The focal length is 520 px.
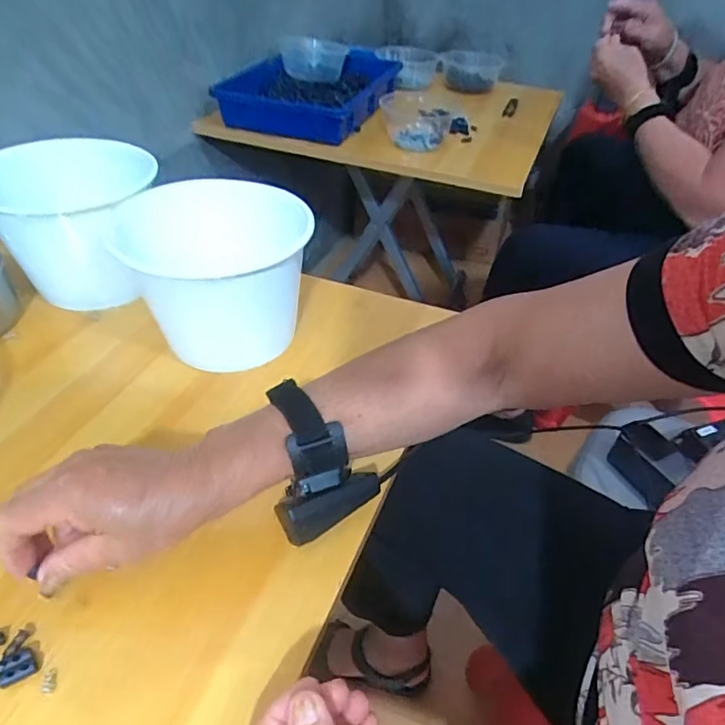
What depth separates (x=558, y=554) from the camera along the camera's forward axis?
434mm

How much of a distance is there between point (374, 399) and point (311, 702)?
164 millimetres

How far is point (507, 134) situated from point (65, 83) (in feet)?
1.985

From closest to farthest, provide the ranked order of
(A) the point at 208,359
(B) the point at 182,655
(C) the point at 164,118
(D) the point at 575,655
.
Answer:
1. (B) the point at 182,655
2. (D) the point at 575,655
3. (A) the point at 208,359
4. (C) the point at 164,118

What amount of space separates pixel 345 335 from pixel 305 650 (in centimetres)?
29.6

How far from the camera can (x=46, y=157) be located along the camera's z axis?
0.522 metres

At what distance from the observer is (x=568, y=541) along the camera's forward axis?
43.8 centimetres

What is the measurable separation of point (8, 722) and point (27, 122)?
646 millimetres

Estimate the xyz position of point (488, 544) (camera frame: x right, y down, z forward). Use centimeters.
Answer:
(11.3, 16.4, 44.8)

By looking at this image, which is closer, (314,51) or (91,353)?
(91,353)

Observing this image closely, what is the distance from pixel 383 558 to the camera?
1.553ft

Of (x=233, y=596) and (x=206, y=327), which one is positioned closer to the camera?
(x=233, y=596)

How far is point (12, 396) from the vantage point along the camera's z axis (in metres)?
0.453

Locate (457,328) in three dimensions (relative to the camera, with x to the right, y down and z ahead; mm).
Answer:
(59, -19, 323)

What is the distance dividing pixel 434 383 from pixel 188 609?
207 millimetres

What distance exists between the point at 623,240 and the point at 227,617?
2.276 ft

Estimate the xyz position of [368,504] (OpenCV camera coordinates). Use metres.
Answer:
(0.005, 0.100, 0.356)

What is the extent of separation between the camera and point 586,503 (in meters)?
0.450

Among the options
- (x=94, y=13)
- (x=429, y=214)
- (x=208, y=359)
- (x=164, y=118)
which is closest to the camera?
(x=208, y=359)

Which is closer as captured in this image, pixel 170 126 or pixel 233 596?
pixel 233 596

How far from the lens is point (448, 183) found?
81.4 cm

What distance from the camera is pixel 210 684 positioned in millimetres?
285

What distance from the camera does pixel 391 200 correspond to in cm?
101.9
